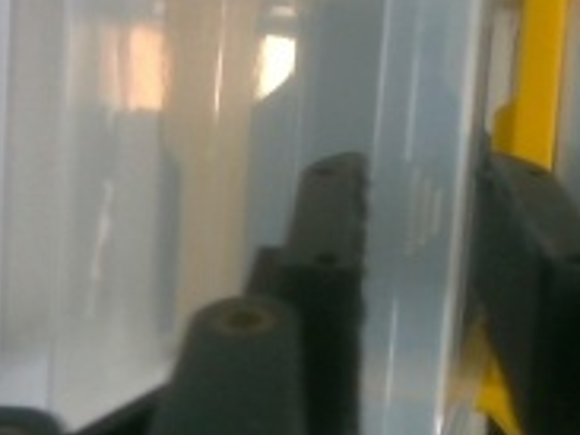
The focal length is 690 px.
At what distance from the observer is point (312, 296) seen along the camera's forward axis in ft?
0.260

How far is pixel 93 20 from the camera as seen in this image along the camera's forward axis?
0.170m

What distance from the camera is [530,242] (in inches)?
3.10

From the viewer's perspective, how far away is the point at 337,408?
0.081m

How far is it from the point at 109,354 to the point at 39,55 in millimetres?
86

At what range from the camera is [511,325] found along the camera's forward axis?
82 mm

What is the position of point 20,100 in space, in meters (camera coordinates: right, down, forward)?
(-0.060, -0.027, 0.160)

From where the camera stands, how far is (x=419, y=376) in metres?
0.087

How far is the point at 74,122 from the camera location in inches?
7.06

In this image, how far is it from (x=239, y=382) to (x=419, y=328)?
2.9 centimetres

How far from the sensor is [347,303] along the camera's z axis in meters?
0.079

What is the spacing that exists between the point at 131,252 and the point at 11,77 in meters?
0.059

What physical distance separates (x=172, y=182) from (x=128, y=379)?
59 mm

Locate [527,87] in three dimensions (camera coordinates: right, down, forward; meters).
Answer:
(0.067, -0.037, 0.187)

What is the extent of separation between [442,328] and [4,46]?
117 mm

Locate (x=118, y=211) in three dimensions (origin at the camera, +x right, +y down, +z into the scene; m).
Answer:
(-0.046, -0.002, 0.193)

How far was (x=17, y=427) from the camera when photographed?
2.57 inches
